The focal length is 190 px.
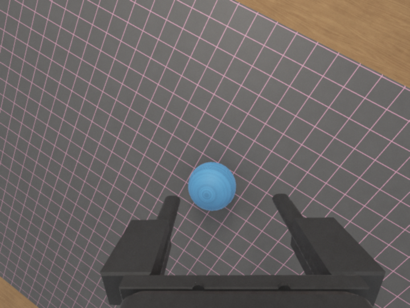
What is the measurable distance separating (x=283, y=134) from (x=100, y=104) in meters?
0.252

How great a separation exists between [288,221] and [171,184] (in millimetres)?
178

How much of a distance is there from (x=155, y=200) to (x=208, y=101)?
6.30 inches

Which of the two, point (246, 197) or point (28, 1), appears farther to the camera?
point (28, 1)

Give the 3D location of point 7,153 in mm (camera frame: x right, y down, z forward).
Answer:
(-347, -1, 332)

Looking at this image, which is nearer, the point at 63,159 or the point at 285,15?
the point at 63,159

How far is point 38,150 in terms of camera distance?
1.029 feet

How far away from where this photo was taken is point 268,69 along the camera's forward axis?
213 millimetres

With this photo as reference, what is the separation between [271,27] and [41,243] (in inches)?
19.92

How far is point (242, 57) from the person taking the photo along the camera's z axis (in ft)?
0.712

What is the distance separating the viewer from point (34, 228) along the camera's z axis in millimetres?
350

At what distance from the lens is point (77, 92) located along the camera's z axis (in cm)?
27.7

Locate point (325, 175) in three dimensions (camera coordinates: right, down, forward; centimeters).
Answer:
(14.0, 2.5, 21.8)

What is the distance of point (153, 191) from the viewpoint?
0.276 m

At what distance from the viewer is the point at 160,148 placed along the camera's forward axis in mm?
261

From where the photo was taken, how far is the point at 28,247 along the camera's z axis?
1.192 feet

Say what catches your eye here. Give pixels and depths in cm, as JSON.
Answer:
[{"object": "ball", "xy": [211, 186], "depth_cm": 19.5}]

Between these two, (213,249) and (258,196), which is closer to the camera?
(258,196)
